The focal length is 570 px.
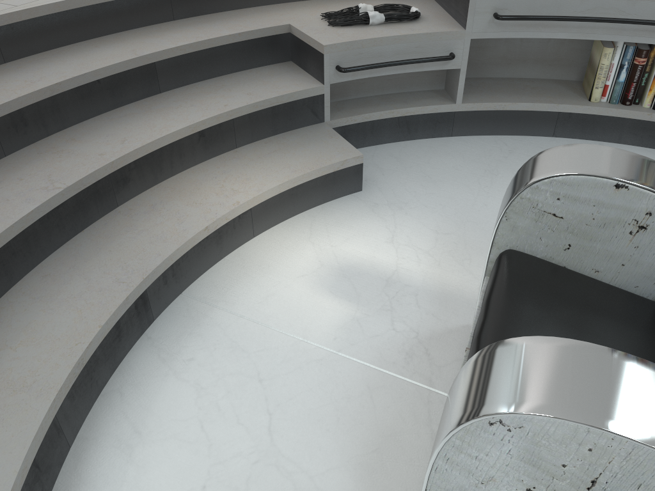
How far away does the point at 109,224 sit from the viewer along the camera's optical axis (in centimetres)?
192

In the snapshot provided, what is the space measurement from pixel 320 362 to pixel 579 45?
2.19 metres

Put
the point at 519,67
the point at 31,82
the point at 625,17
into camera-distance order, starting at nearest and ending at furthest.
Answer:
the point at 31,82 → the point at 625,17 → the point at 519,67

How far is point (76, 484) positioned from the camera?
135 centimetres

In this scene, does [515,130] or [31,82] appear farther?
[515,130]

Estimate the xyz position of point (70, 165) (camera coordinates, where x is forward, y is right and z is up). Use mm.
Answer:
(1898, -860, 212)

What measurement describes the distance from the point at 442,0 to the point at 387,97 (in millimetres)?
551

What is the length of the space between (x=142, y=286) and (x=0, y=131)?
772 millimetres

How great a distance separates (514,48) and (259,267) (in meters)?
1.82

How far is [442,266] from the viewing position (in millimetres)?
2000

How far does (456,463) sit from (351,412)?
0.67 m

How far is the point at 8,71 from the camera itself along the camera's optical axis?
6.97ft

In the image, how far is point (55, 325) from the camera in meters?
1.54

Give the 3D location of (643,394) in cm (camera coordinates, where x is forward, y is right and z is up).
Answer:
(76, 42, -22)

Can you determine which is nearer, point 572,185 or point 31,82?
point 572,185

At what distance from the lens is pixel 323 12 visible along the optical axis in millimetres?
2752

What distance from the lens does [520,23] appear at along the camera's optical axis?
8.21 ft

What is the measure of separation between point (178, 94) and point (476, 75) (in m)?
1.55

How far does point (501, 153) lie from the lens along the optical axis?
2.67m

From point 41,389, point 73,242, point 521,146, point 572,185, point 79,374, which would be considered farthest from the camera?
point 521,146

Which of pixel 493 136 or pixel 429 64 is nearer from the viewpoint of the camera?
pixel 429 64

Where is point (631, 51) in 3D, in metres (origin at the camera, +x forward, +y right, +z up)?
(2.55, 1.37, 0.80)

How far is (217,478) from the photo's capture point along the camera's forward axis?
1360mm
